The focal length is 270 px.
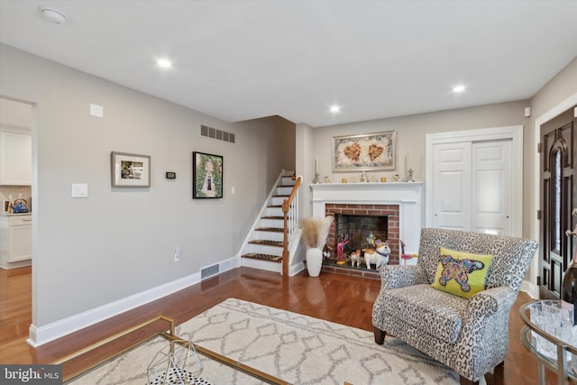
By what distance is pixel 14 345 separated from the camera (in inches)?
85.4

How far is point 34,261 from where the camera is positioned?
225 cm

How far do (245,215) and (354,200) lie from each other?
188cm

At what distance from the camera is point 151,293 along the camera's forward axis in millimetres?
3113

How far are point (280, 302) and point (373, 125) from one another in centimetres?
294

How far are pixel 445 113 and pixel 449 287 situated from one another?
2690 mm

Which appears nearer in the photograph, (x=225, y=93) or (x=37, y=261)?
(x=37, y=261)

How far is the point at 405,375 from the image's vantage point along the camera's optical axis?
1.78 metres

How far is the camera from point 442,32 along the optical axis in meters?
1.92

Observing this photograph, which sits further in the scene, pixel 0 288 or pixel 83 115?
pixel 0 288

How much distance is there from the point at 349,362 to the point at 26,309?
3304 mm

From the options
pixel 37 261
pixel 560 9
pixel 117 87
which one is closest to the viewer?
pixel 560 9

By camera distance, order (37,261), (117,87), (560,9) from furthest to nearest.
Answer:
(117,87), (37,261), (560,9)

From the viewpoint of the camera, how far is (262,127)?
514 cm

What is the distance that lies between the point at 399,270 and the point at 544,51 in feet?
6.96

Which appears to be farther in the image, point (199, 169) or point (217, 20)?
point (199, 169)

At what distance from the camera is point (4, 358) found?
2.01 m

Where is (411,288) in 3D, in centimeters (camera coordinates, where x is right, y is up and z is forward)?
(95, -74, 208)

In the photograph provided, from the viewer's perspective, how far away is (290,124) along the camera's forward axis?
6.17 m

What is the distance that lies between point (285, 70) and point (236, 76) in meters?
0.49

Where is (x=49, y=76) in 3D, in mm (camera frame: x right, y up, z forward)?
(-2044, 993, 2309)

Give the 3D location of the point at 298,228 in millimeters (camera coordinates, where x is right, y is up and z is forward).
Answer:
(166, -576, 4316)

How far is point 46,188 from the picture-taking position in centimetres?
228
